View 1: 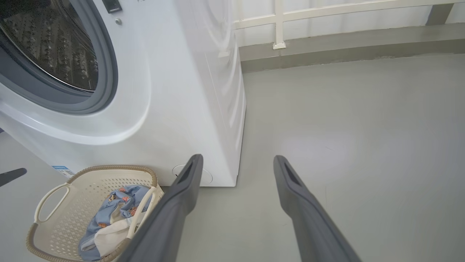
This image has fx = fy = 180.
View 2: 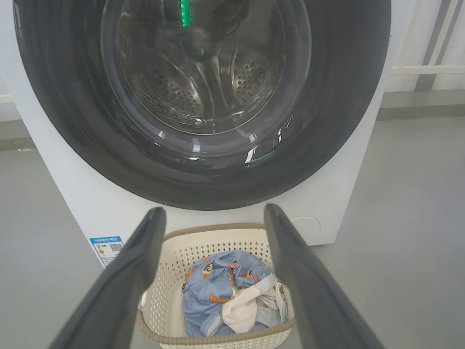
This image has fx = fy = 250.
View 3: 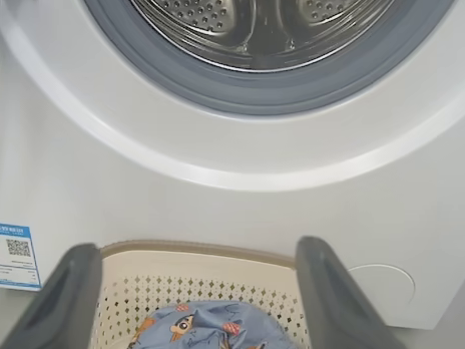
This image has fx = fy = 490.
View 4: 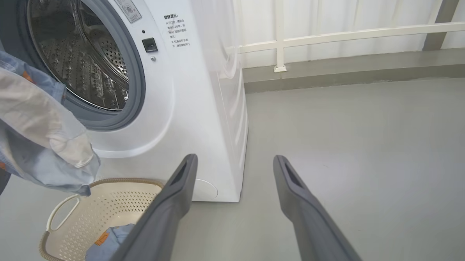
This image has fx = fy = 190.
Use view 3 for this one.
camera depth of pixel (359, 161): 48.0 cm.
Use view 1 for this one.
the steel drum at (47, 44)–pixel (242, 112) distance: 58.5 cm.
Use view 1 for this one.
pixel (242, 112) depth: 64.3 cm.
